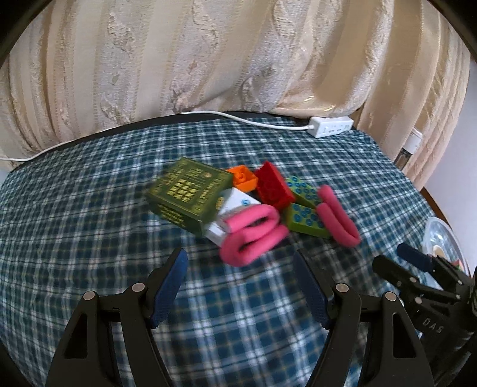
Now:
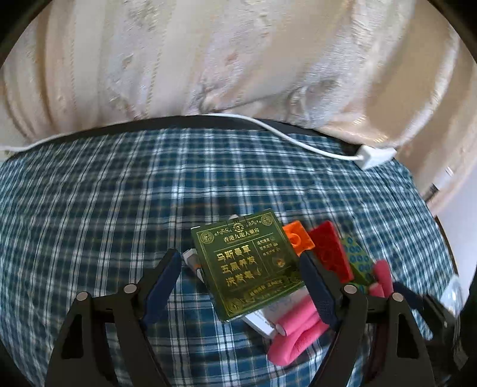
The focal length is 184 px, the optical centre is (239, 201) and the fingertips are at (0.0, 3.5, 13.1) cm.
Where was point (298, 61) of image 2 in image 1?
[240, 59]
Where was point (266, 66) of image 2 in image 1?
[218, 68]
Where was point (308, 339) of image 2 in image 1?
[258, 246]
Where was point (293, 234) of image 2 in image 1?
[238, 173]
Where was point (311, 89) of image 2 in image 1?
[255, 79]
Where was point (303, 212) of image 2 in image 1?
[254, 166]
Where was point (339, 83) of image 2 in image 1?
[275, 70]
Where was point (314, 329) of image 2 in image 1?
[264, 239]
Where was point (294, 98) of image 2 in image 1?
[245, 89]
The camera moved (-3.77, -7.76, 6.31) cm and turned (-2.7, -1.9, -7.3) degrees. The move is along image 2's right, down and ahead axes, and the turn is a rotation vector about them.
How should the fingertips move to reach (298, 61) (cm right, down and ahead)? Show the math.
Same point in image 1: (240, 59)
Lens distortion: too large to triangulate
Estimated depth ≈ 19.5 cm
Right of the camera ≈ 8.5 cm
Down from the camera ≈ -20.0 cm
From the fingertips = (right, down, depth) - fingertips = (8.5, -20.0, 19.5) - (0.0, 3.5, 13.1) = (8.5, -23.5, 6.4) cm
Between the fingers? no
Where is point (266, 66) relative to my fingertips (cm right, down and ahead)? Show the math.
Same point in image 1: (218, 68)
Lens distortion: too large to triangulate
Estimated depth ≈ 22.2 cm
Right of the camera ≈ 4.2 cm
Down from the camera ≈ -20.6 cm
From the fingertips = (right, down, depth) - fingertips = (4.2, -20.6, 22.2) - (0.0, 3.5, 13.1) = (4.2, -24.1, 9.1) cm
Between the fingers? no
